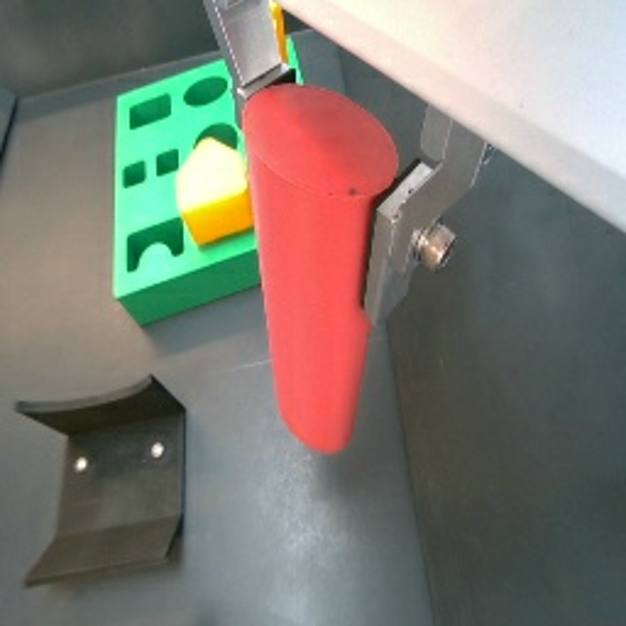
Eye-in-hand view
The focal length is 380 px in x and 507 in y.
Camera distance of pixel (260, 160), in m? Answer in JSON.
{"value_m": 0.11}
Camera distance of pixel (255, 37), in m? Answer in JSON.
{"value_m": 0.13}
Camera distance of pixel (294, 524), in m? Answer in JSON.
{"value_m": 0.33}
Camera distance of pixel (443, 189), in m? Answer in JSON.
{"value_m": 0.10}
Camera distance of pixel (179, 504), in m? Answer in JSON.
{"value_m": 0.34}
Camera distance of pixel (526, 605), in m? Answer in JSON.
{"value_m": 0.24}
